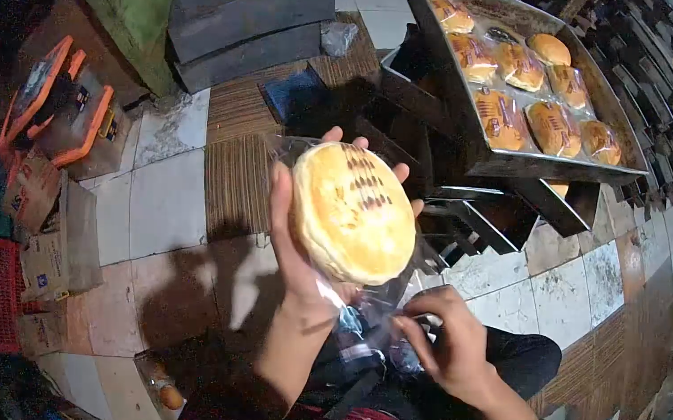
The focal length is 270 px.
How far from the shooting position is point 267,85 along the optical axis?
110.0cm

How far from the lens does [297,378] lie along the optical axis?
240mm

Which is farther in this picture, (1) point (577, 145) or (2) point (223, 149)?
(2) point (223, 149)

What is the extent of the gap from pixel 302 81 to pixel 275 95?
0.133 m

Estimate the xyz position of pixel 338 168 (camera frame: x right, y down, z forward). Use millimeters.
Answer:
(1, -30, 197)

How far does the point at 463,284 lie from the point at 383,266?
838 mm

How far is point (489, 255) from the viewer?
2.982 feet

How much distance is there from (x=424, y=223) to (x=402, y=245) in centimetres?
57.5

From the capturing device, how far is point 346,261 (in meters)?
0.169

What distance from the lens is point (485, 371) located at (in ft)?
0.666

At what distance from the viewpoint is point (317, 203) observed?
171 mm

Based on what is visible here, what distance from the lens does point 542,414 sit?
696mm

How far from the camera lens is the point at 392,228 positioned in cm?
20.4

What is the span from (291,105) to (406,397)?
107.1 centimetres

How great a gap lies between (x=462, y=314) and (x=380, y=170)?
0.132 meters

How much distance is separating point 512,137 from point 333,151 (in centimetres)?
23.5

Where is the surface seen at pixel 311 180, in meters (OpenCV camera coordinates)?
(-0.016, -0.019, 0.175)

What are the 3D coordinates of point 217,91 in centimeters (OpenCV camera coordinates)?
(-55.5, -54.7, 109.0)

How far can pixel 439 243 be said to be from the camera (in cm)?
73.3
